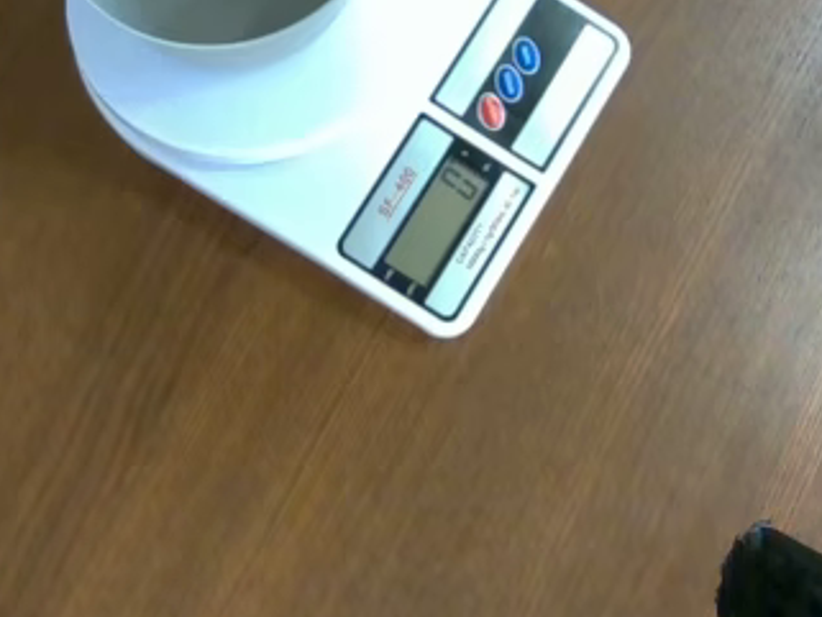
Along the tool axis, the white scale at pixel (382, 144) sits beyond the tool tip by 256 millimeters.
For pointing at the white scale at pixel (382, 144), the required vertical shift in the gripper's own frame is down.
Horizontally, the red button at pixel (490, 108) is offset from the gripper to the right.
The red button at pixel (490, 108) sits 343 millimeters from the camera.
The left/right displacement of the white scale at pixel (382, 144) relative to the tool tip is 15 millimeters to the right.
